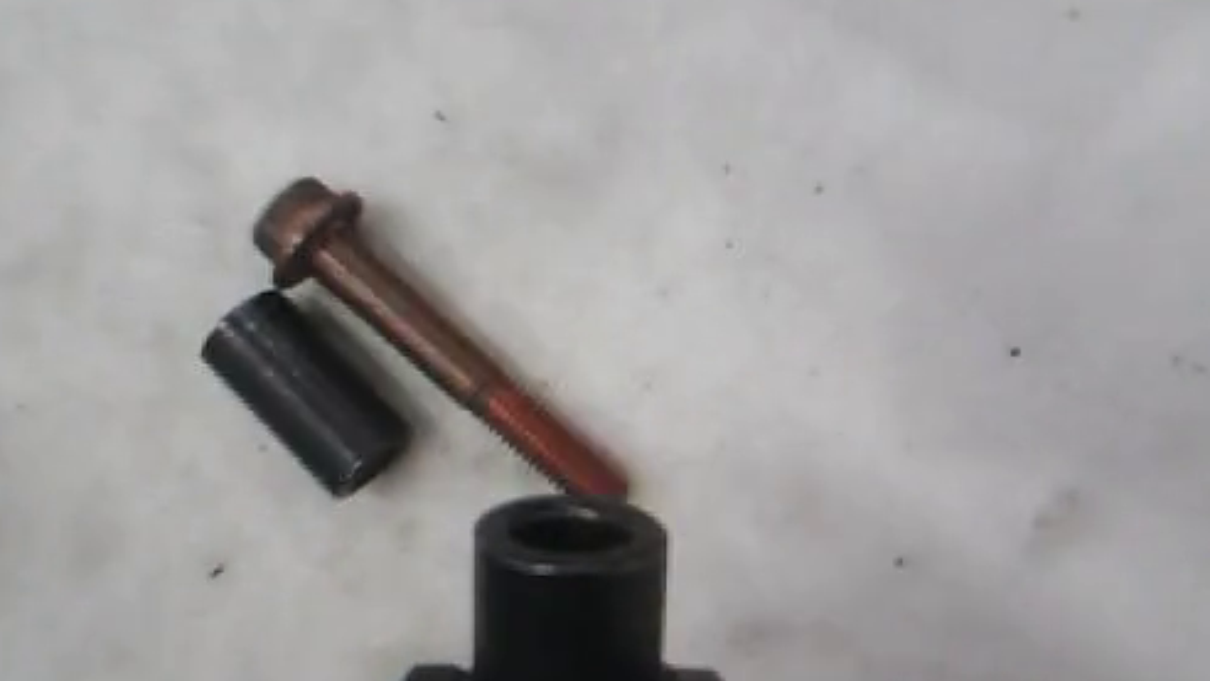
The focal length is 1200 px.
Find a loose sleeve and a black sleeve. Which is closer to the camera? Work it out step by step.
Loose sleeve: pixel (303, 394), depth ≈ 18.7 cm
Black sleeve: pixel (569, 672), depth ≈ 10.5 cm
Comparison: 10.5 < 18.7
Answer: black sleeve
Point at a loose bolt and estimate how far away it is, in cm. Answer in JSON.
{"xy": [434, 365], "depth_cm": 18.7}
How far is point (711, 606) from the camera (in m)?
0.19
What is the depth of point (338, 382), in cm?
19.0
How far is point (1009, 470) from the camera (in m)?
0.18
